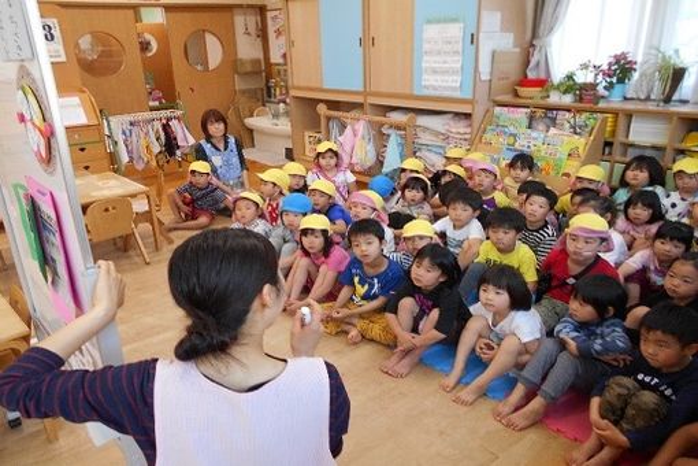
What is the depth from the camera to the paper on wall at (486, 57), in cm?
369.1
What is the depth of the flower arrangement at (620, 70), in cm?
348.2
